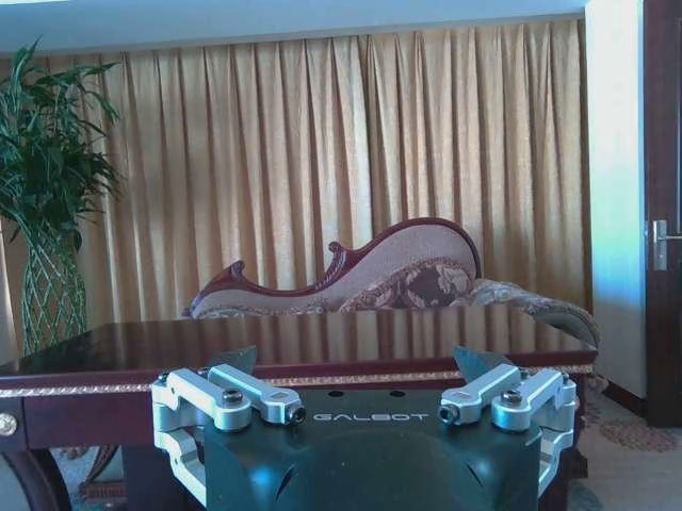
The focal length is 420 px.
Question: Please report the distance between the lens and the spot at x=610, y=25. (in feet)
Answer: 7.2 feet.

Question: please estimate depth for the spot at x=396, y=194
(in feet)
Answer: 9.5 feet.

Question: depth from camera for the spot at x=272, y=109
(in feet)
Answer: 9.4 feet.

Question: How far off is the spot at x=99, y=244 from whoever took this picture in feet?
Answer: 9.6 feet.

